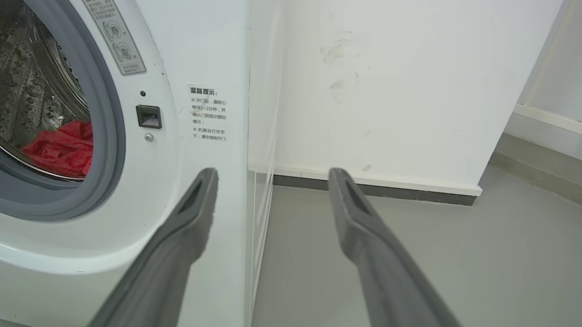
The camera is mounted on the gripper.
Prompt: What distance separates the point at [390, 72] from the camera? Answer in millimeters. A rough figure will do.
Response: 790 millimetres

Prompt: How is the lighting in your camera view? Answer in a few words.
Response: Bright and fairly even

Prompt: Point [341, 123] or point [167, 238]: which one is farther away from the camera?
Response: Point [341, 123]

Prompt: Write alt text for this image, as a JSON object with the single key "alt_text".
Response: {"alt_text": "Gripper fingers in front of a white front-loading washing machine with red fabric in its drum"}

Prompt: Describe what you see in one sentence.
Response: A white front-loading washing machine with red fabric inside its drum stands at the left, beside a scuffed white panel and a plain grey floor, with two grey gripper fingers in the foreground.

